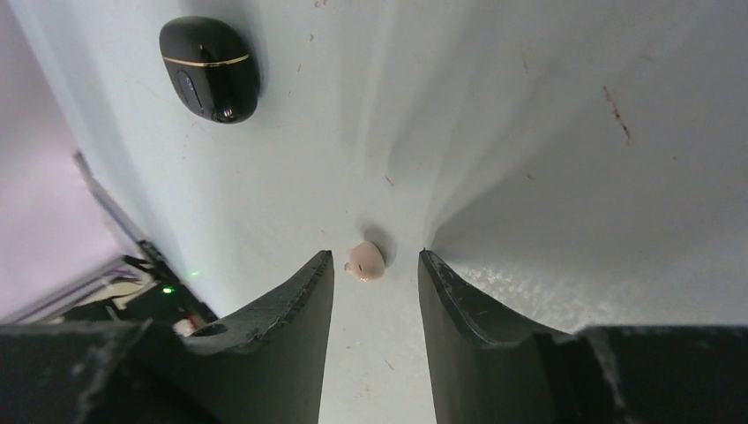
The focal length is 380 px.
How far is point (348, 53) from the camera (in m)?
0.128
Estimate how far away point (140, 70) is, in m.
0.257
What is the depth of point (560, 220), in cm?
10.7
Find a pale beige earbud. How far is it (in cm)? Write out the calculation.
Location: (364, 265)
Edge pixels: (351, 252), (383, 271)
Span in pixels = sqrt((383 - 351)**2 + (271 - 252)**2) = 37 px
Real span ~ 1.7 cm
Distance = focal length * real span / span in pixels = 380 * 1.7 / 37 = 17.5 cm
